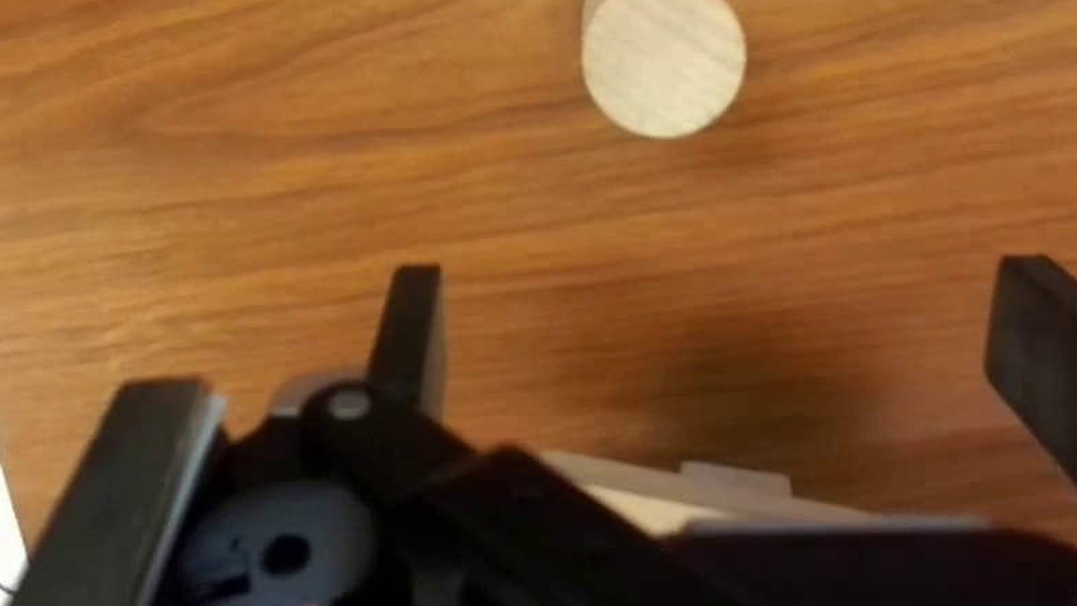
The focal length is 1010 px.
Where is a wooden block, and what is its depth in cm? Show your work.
Location: (663, 40)
Endpoints: (582, 46), (745, 46)
Size in the image = 745 - 582 = 163 px
Actual size ≈ 3.1 cm
Distance from the camera = focal length · actual size / size in the image = 1010 · 3.1 / 163 = 19.2 cm
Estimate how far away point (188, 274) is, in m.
0.293
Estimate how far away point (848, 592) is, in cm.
8.8
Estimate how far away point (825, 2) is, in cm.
24.3
